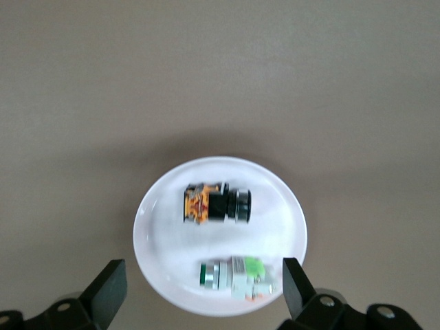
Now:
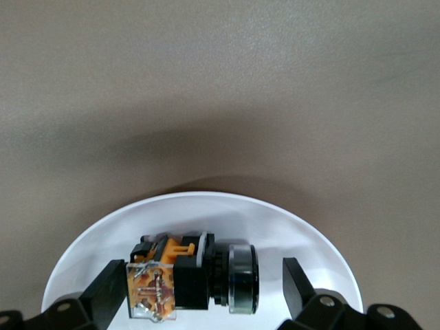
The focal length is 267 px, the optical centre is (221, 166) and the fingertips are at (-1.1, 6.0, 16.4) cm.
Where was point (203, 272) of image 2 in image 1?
[223, 197]
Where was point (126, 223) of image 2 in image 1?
[181, 176]
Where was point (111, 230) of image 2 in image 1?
[172, 180]
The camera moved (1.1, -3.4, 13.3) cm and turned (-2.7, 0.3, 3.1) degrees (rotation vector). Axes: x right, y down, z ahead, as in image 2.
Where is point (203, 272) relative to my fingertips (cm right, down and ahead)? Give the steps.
Match in image 1: (223, 197)
Lens distortion: small
With the camera's turn undone = (223, 197) rotated by (2.7, -0.3, -3.1) degrees = (223, 184)
Shift in y = 184 - 272 = -88 px
Pixels from centre = 184 - 166 = 18 px
Depth = (focal length × move down - pixels from centre × move ahead) / shift = (267 × (-3.4) - 18 × 13.3) / (-88) = (-907.8 - 239.4) / (-88) = -1147.2 / (-88) = 13.0 cm
Right of the camera = (x - centre x) × depth / focal length = (203 - 221) × 13.0 / 267 = -0.9 cm
Down from the camera = (y - centre y) × depth / focal length = (272 - 166) × 13.0 / 267 = 5.2 cm
From the fingertips = (right, down, depth) - fingertips = (-0.9, 5.2, 13.0) - (-1.1, 6.0, 16.4) = (0.2, -0.8, -3.4) cm
Would the fingertips close on that exact spot? maybe
